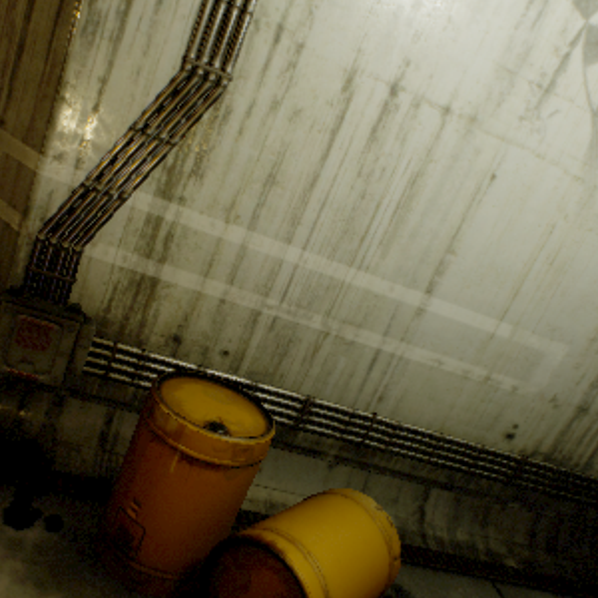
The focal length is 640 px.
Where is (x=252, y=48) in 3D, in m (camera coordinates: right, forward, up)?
(-0.32, 4.24, 1.57)

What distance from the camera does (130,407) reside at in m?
4.84

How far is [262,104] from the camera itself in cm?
437

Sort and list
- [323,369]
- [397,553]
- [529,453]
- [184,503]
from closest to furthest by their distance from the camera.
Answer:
[184,503]
[397,553]
[323,369]
[529,453]

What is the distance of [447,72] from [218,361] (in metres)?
2.61

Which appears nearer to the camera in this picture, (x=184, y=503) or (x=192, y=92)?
(x=184, y=503)

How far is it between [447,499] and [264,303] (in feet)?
8.92

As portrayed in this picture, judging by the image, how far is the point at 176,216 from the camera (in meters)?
4.45

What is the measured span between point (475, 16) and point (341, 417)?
121 inches

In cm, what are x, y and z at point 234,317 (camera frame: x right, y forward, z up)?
(-51, 482, -16)

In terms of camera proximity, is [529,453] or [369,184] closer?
[369,184]

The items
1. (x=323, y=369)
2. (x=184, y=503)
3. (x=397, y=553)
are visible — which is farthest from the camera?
(x=323, y=369)

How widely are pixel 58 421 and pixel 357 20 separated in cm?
350

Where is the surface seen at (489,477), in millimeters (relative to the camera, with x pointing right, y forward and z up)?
(1746, 5964, -1686)

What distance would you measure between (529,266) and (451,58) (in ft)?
5.72

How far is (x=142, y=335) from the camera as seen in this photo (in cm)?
468

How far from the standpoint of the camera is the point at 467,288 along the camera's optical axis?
5.25m

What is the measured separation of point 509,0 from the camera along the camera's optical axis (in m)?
4.58

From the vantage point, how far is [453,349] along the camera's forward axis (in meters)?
5.42

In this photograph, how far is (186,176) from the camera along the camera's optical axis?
439cm

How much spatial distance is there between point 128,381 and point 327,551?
2041 millimetres

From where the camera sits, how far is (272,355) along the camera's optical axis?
5.01m

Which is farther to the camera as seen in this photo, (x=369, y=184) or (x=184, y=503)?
(x=369, y=184)
